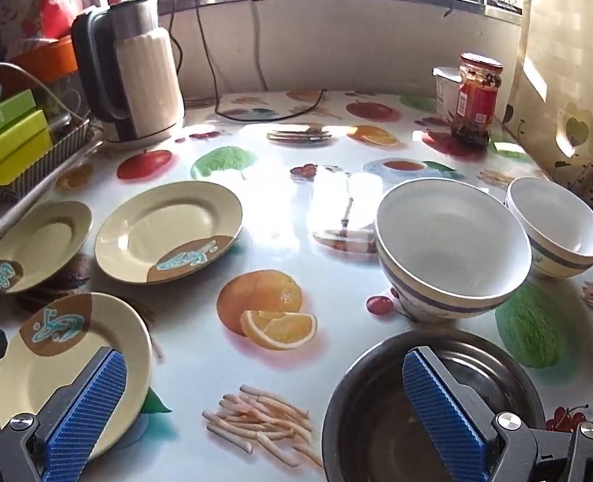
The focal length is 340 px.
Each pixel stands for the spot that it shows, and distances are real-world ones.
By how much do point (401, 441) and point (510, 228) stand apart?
0.160 m

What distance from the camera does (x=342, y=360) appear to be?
21.2cm

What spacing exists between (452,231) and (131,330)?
24.7 cm

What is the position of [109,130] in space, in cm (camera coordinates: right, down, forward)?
(-29.6, -18.2, 45.7)

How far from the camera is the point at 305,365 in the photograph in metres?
0.210

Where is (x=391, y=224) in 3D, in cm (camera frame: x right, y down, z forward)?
(6.5, -1.2, 22.2)

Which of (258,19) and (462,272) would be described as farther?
(258,19)

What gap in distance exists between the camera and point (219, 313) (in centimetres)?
24.3

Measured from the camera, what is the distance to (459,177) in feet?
1.237

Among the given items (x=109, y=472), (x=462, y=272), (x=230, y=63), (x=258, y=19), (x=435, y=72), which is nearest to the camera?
(x=109, y=472)

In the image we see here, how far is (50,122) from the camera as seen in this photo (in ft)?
1.584

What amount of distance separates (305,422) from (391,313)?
4.03 inches

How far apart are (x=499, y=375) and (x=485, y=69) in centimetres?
39.1

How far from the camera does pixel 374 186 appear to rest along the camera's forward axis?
362 mm

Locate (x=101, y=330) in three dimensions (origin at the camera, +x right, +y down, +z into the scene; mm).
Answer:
(-151, 69, 222)

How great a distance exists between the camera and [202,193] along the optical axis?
13.22 inches

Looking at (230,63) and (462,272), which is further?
(230,63)

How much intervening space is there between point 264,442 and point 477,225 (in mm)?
207

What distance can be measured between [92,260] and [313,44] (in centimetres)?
56.8

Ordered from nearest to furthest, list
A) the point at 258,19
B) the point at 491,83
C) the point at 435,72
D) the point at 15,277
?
the point at 15,277
the point at 491,83
the point at 435,72
the point at 258,19

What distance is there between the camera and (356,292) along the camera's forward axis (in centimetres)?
25.5

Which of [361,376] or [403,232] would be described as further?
[403,232]

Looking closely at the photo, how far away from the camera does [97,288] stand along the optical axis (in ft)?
0.855
